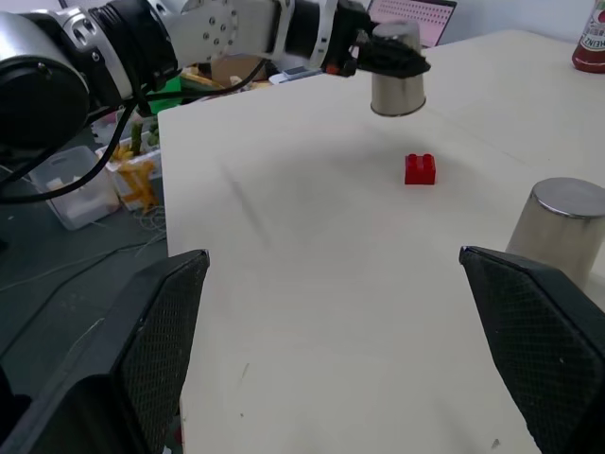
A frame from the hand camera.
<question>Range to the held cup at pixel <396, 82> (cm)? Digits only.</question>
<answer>37.8</answer>
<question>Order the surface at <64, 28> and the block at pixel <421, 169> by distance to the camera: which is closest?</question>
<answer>surface at <64, 28></answer>
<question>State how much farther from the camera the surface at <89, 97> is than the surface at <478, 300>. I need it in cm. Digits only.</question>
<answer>15.0</answer>
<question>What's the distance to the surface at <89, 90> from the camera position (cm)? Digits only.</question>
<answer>25.8</answer>
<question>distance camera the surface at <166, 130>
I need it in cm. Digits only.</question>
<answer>58.7</answer>
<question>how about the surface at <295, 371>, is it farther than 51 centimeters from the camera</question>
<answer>no</answer>
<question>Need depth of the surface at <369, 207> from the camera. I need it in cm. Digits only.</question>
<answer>37.1</answer>
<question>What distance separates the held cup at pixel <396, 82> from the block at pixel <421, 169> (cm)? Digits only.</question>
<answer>9.2</answer>
